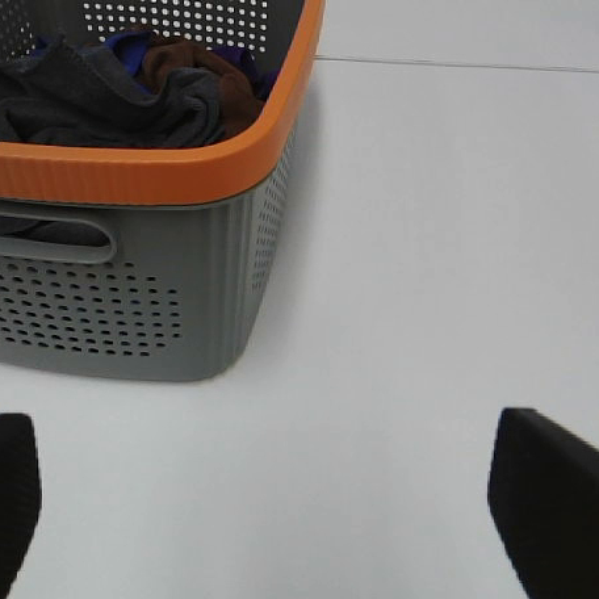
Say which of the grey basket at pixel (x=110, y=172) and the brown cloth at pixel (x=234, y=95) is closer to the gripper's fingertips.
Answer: the grey basket
